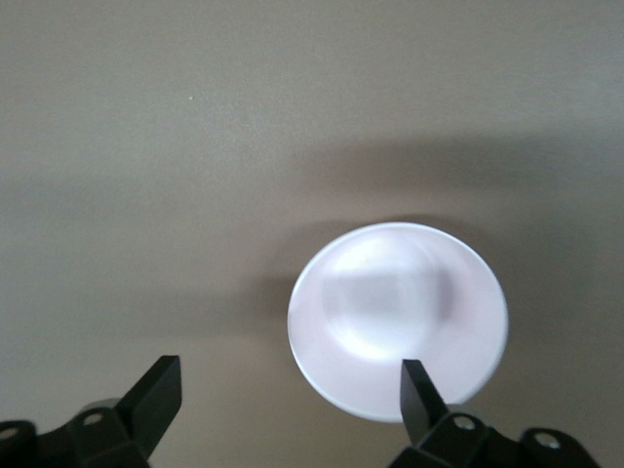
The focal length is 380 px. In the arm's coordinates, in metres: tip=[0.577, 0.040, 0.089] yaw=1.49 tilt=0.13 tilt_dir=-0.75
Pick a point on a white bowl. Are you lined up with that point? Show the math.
White bowl: at (393, 292)
Spot straight below the gripper: (308, 313)
Error right in the picture ≈ 0.054 m
Error up in the picture ≈ 0.008 m
Picture right, in the arm's axes = (cos(yaw), sin(yaw)) = (cos(1.49), sin(1.49)) = (0.081, 0.997)
Picture up, in the arm's axes = (-sin(yaw), cos(yaw)) = (-0.997, 0.081)
Move = error right × picture right + error up × picture up = 0.054 × (0.081, 0.997) + 0.008 × (-0.997, 0.081) = (-0.004, 0.054) m
Goal = tip + move = (0.577, 0.040) + (-0.004, 0.054) = (0.573, 0.094) m
Length of the move = √((-0.004)² + 0.054²) = 0.054 m
Lined up (within 0.02 m)? 0.054 ≥ 0.02, so no
